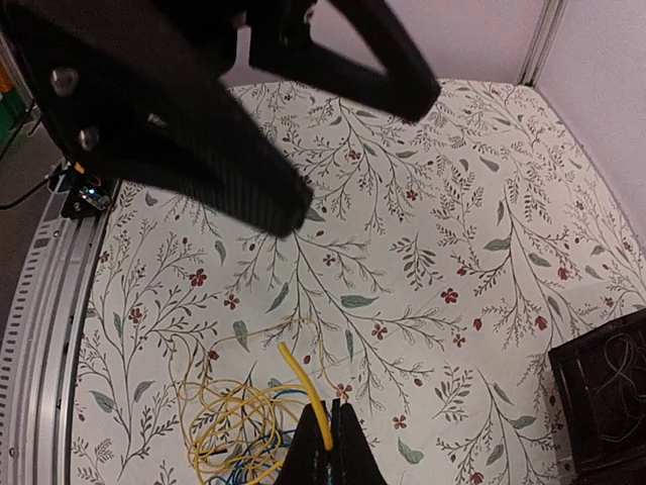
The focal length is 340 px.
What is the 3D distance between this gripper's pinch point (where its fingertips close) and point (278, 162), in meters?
0.075

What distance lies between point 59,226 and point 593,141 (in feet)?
2.735

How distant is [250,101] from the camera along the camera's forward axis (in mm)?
494

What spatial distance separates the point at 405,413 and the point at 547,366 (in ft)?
0.497

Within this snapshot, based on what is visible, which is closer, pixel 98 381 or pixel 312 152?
pixel 98 381

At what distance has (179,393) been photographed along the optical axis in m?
0.265

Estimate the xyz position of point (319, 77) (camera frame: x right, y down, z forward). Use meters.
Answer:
(-0.002, -0.057, 0.112)

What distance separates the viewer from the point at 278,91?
50.6 cm

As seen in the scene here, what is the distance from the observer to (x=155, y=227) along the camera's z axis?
0.364 metres

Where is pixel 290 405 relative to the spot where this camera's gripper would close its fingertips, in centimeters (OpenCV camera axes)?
(-3.0, 8.5, 17.0)

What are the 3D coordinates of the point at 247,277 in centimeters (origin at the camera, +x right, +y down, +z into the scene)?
(-7.5, 3.6, 33.0)

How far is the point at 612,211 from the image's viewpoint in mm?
375

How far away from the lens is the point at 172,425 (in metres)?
0.249

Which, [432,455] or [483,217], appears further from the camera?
[483,217]

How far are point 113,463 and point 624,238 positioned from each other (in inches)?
25.55

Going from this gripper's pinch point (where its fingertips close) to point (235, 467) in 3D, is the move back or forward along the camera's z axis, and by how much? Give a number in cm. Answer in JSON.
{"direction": "forward", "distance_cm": 13.8}

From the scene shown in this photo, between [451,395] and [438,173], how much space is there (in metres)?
0.261

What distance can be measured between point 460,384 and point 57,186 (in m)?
0.585

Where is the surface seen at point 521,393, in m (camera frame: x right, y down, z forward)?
(0.181, 0.141, 0.259)

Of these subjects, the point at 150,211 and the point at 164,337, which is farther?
the point at 150,211

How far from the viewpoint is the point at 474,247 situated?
0.346m

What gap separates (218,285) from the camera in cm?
32.4

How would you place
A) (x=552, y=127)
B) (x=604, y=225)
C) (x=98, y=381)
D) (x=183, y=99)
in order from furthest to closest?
(x=552, y=127) > (x=604, y=225) > (x=98, y=381) > (x=183, y=99)

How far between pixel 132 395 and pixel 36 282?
0.209m

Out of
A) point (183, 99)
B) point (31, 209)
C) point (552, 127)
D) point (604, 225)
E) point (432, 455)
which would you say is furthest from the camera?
point (552, 127)

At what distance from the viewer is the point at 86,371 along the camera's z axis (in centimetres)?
27.0

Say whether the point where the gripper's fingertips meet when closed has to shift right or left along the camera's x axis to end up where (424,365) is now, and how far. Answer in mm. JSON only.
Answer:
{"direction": "right", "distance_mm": 87}
